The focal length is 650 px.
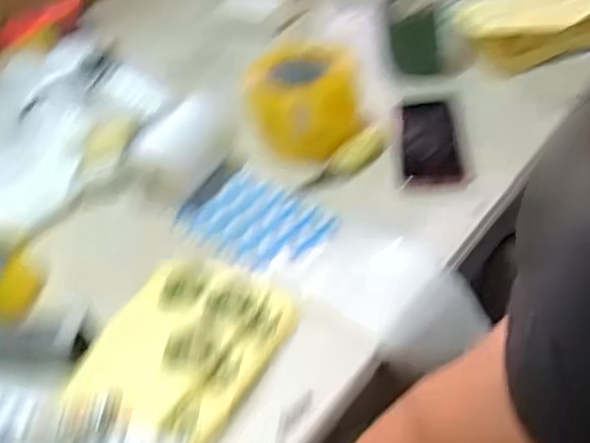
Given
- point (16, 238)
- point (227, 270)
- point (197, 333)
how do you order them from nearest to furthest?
point (197, 333) → point (227, 270) → point (16, 238)

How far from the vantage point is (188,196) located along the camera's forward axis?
2.470ft

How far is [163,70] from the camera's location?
1051mm

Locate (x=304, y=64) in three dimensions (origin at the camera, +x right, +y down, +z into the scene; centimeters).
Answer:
(1.2, -19.5, 80.0)

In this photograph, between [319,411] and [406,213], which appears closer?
[319,411]

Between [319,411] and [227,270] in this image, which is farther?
[227,270]

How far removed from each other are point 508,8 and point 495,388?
649 mm

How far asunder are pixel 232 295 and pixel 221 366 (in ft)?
0.277

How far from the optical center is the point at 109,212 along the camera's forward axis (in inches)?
29.08

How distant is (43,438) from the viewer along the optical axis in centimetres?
52.3

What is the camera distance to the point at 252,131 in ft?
2.504

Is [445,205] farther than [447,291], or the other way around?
[445,205]

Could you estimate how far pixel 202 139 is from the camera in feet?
2.475

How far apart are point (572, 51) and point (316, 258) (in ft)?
1.487

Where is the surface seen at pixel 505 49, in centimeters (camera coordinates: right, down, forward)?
(26.5, -21.6, 81.6)

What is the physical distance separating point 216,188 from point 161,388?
0.277 metres

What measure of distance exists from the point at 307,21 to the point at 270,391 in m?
0.672

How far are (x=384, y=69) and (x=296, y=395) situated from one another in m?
0.471

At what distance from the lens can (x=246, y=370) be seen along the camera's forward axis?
56.4 centimetres

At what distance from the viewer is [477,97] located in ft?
2.668

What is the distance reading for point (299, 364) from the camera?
1.841ft

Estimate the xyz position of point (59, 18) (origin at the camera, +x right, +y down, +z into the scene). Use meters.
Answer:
(-0.427, -0.368, 1.154)

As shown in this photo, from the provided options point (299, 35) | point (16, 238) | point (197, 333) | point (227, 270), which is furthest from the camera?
point (299, 35)
